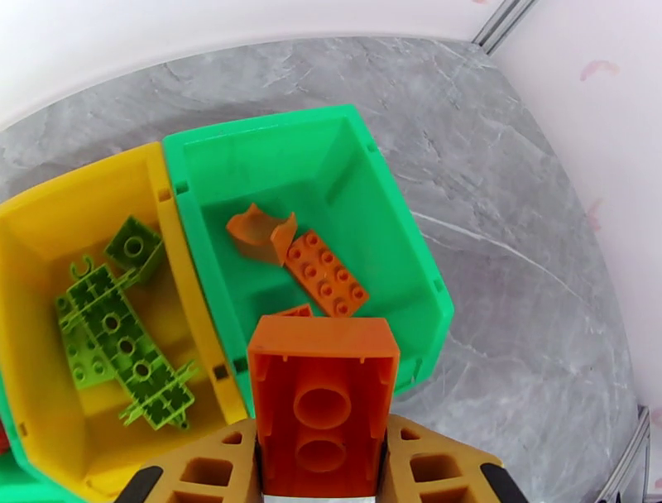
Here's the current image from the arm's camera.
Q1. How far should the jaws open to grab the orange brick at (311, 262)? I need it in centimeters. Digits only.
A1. 3.2

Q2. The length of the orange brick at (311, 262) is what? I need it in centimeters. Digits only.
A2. 6.4

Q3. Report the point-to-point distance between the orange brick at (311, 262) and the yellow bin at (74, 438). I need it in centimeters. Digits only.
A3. 19.9

